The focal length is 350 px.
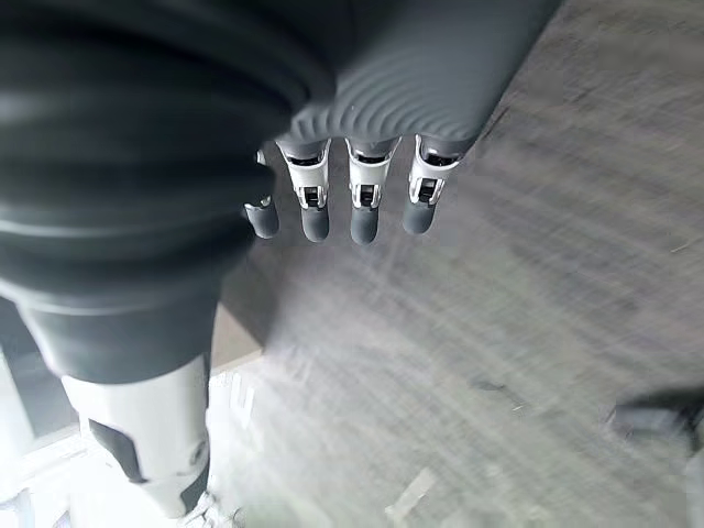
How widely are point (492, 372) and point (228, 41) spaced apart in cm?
75.0

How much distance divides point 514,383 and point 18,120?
0.759 metres

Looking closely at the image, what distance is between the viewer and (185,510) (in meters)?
0.114

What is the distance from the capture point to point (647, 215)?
1.540ft

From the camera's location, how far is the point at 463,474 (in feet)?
2.654

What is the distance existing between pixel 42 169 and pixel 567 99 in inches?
25.27

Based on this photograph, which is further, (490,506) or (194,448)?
(490,506)

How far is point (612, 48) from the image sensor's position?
45.5cm

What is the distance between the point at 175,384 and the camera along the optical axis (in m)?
0.072

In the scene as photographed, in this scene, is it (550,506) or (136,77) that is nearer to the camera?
(136,77)

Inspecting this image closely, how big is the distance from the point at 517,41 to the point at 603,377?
64.9 centimetres

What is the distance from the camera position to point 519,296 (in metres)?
0.616

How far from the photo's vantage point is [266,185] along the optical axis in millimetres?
76

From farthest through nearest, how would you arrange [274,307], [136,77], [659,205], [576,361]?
[274,307]
[576,361]
[659,205]
[136,77]

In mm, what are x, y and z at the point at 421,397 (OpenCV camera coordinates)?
(211, 282, 840)

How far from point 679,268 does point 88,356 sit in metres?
0.642

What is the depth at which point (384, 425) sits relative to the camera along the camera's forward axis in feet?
3.163

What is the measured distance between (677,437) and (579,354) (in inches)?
6.50

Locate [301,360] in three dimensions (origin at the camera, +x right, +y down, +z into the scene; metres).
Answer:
(-0.113, 0.271, 1.184)

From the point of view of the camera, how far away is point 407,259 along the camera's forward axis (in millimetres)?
768

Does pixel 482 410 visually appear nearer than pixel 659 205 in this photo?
No

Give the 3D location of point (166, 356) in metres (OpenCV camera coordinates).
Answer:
(-0.034, 0.015, 0.070)

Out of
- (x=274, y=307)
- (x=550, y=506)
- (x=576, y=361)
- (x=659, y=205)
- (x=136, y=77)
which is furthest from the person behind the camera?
(x=274, y=307)
